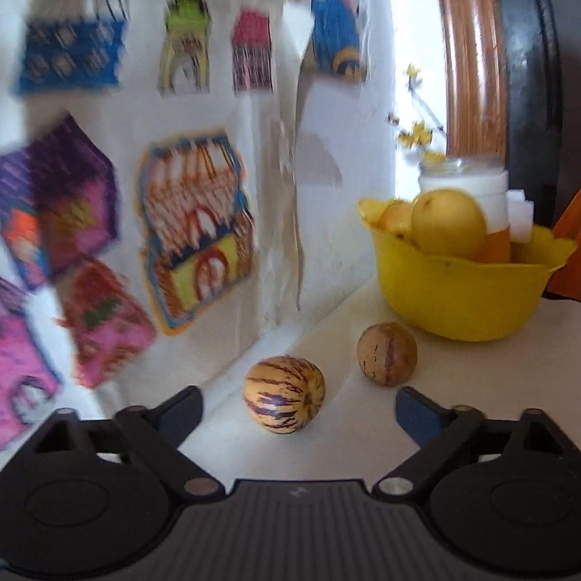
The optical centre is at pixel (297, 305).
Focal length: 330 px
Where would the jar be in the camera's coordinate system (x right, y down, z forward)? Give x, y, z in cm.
(13.3, -10.2, 21.9)
